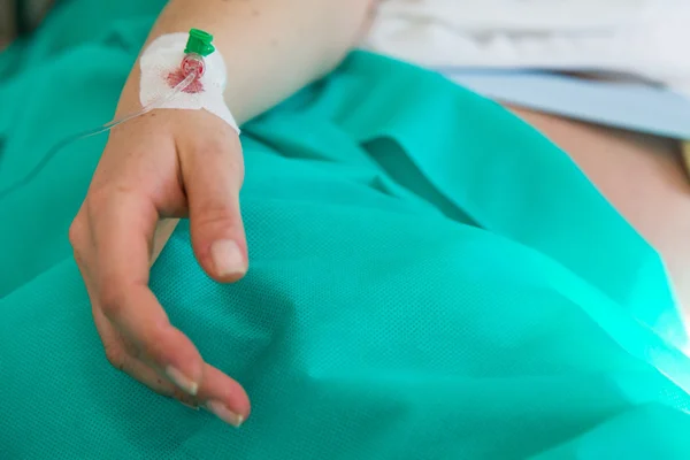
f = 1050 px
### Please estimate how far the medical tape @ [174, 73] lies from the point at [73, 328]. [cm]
14 cm

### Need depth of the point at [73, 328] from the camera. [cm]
49 cm

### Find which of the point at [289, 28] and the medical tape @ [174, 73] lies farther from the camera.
the point at [289, 28]

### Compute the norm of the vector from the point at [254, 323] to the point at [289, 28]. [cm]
23 cm

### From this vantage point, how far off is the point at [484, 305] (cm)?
50 cm

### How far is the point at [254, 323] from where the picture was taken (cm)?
49 cm

